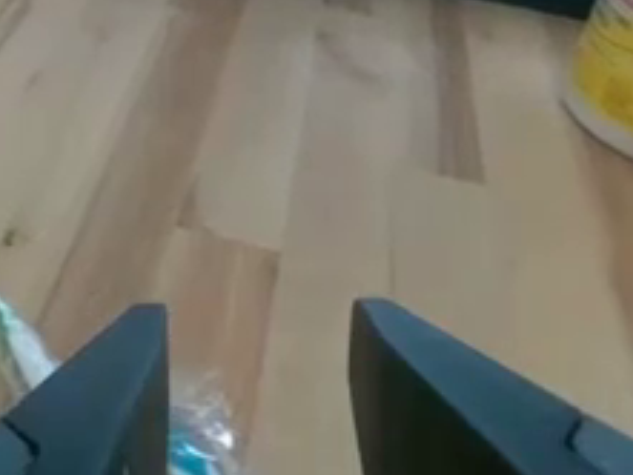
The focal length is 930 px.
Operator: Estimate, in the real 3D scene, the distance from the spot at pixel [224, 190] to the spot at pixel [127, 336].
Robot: 11.8 in
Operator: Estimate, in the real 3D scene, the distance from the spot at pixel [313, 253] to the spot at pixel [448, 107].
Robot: 6.0 in
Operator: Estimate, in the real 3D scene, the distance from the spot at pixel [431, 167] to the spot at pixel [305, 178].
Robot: 2.6 in
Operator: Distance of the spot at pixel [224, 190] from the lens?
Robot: 15.4 in
